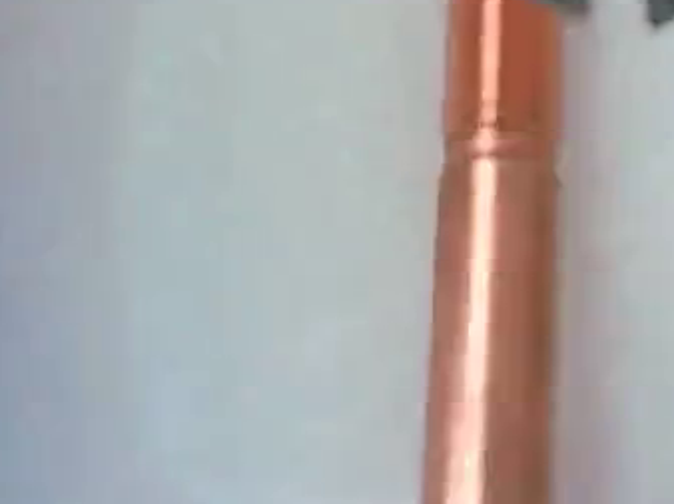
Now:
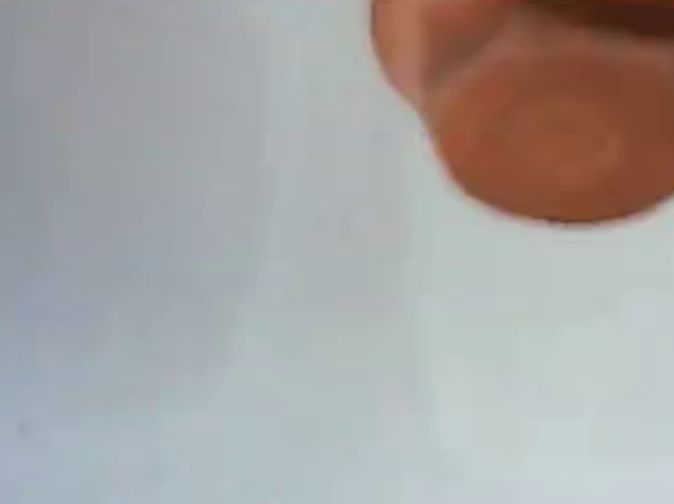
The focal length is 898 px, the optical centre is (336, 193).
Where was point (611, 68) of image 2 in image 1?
moved
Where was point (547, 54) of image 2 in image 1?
moved
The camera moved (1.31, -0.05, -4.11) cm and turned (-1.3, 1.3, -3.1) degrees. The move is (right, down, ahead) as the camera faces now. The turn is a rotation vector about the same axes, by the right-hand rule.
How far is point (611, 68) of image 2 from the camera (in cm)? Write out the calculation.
Same point in image 1: it moved, so can't triangulate
Depth by eye ≈ 7.0 cm
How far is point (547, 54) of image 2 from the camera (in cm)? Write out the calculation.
Same point in image 1: it moved, so can't triangulate
Depth by eye ≈ 6.9 cm
